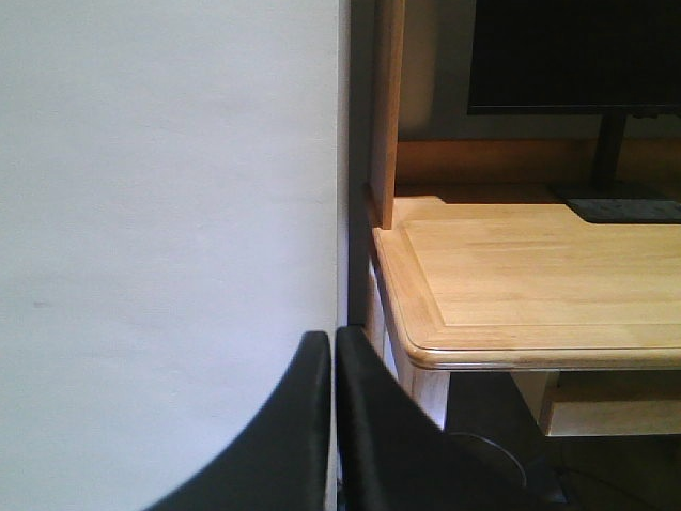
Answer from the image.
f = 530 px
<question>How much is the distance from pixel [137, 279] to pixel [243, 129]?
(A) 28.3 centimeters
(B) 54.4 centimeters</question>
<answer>(A)</answer>
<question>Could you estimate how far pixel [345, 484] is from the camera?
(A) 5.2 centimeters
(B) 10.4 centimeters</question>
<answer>(B)</answer>
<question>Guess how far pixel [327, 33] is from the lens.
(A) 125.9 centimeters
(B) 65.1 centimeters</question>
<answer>(B)</answer>
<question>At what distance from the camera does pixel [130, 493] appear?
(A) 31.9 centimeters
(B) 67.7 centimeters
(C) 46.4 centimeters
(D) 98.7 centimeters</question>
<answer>(D)</answer>
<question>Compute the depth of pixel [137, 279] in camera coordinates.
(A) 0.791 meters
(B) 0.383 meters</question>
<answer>(A)</answer>
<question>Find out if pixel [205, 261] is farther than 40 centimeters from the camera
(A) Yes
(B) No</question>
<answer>(A)</answer>
